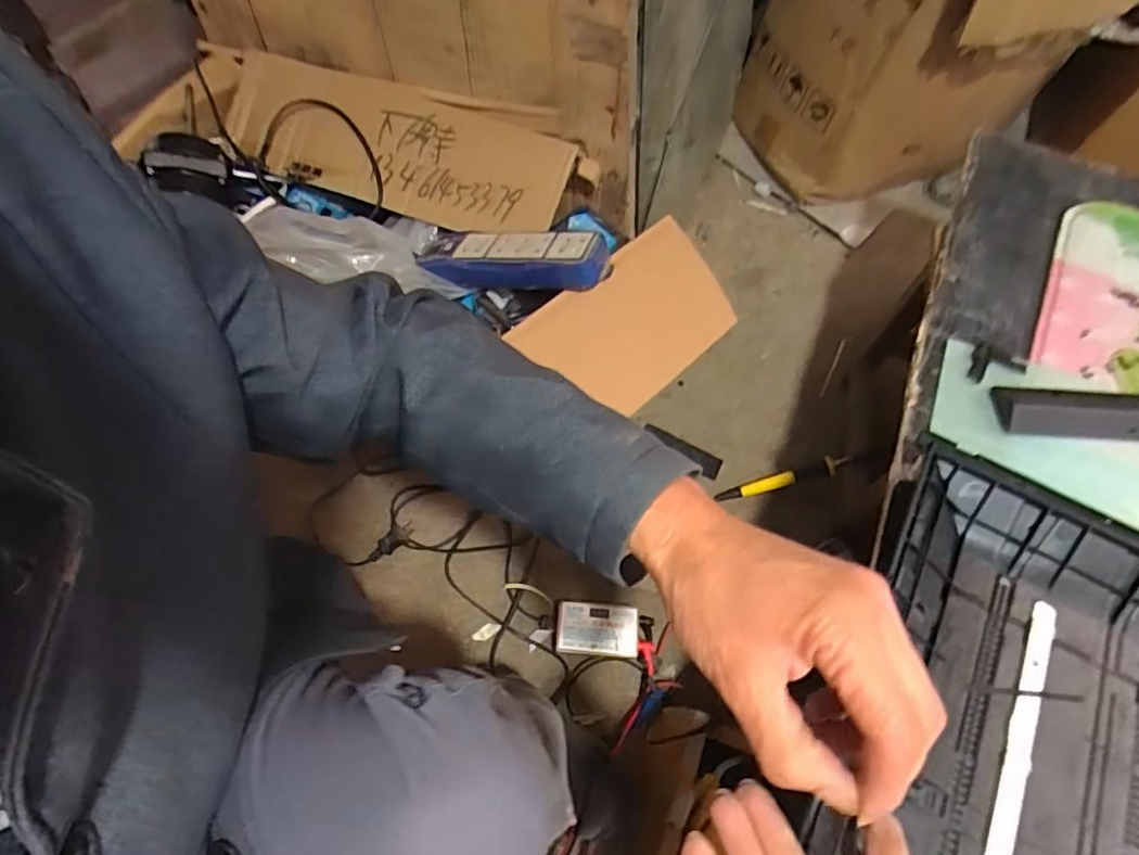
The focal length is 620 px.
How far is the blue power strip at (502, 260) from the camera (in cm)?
61.8
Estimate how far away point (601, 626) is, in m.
0.714
